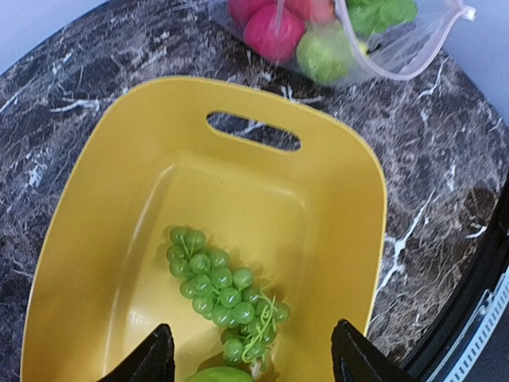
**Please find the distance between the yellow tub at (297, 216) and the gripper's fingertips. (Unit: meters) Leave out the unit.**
0.195

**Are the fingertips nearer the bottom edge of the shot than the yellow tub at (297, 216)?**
yes

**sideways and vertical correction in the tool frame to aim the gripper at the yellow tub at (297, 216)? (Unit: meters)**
0.048 right / 0.050 down

